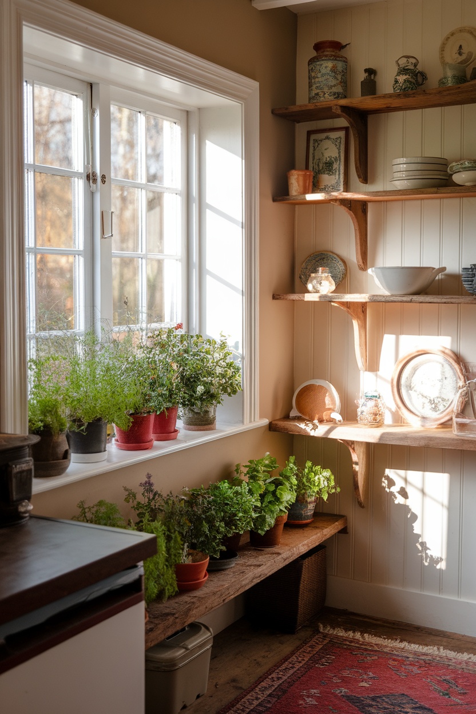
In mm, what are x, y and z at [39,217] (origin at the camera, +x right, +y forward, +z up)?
(-675, 2447, 475)

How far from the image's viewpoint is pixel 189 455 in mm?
2785

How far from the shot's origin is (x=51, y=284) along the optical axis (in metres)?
2.49

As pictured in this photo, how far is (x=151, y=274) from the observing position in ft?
9.70

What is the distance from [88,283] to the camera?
2650 mm

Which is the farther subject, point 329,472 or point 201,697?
point 329,472

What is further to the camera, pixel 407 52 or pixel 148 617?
pixel 407 52

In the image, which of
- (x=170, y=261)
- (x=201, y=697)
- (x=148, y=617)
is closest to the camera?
(x=148, y=617)

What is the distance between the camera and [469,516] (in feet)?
10.3

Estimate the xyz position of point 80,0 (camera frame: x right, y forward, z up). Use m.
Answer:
(-0.47, 2.18, 1.07)

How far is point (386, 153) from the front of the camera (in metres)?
3.21

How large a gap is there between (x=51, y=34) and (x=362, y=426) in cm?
198

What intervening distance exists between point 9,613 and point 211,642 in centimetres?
143

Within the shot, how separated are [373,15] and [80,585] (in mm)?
2795

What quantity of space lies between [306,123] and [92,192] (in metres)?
1.24

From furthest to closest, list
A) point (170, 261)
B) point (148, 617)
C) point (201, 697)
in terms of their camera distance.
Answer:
point (170, 261)
point (201, 697)
point (148, 617)

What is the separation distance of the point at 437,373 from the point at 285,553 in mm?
1018

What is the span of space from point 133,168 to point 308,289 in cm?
96

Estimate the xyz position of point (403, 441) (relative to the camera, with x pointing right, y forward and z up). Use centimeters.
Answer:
(68, 298, -35)

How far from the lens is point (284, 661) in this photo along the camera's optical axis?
9.52 feet

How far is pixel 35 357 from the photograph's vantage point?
7.87 ft

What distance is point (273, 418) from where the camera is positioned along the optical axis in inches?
132

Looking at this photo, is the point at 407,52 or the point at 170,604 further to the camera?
the point at 407,52
